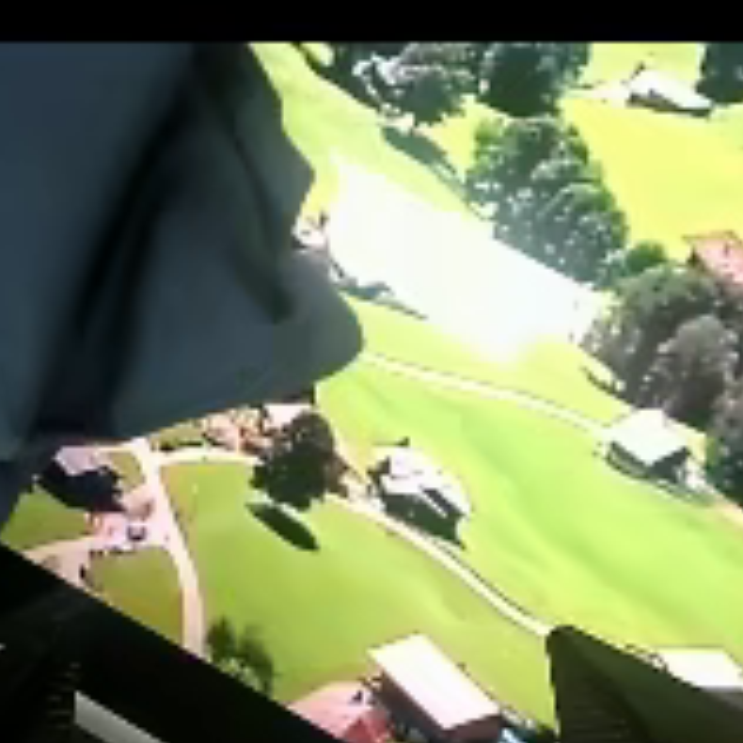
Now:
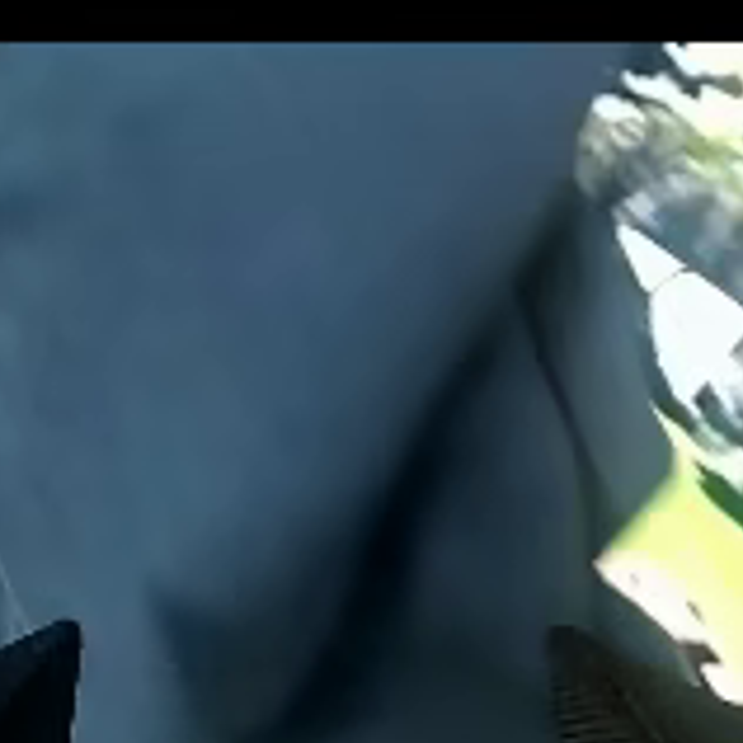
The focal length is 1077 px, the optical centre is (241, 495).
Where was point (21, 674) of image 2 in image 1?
on the gripper
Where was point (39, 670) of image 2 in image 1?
on the gripper
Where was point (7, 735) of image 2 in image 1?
on the gripper
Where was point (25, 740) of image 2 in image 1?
on the gripper
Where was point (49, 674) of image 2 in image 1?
on the gripper
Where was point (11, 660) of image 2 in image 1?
on the gripper
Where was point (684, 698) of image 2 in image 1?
on the gripper
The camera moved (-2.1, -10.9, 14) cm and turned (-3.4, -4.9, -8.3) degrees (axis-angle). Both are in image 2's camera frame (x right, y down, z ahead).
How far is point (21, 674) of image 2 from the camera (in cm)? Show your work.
Same point in image 1: it moves with the camera, so can't triangulate
Depth by eye: about 14.5 cm
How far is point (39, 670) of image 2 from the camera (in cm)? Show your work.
Same point in image 1: it moves with the camera, so can't triangulate
Depth by eye: about 15.0 cm
